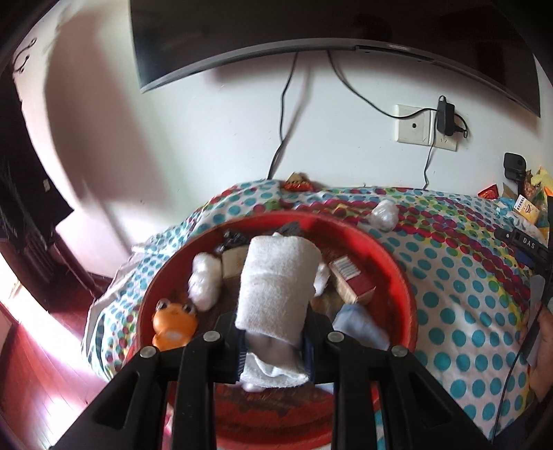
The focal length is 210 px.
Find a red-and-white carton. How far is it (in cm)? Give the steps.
Pixel: (353, 280)
Edges: (336, 291), (361, 272)
Size in the image = √((361 − 336)² + (291 − 272)²) = 31 px
True size ≈ 3.7 cm
Depth = focal length × true size / size in the image = 210 × 3.7 / 31 = 25.1 cm
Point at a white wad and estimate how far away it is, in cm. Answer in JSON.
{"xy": [205, 280], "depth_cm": 24.9}
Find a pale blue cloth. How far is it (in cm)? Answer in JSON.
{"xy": [361, 327], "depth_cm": 17.4}
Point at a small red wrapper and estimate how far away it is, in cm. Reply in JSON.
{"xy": [297, 182], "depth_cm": 46.4}
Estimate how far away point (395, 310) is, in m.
0.210
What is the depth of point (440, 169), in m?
0.377
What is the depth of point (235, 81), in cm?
35.2
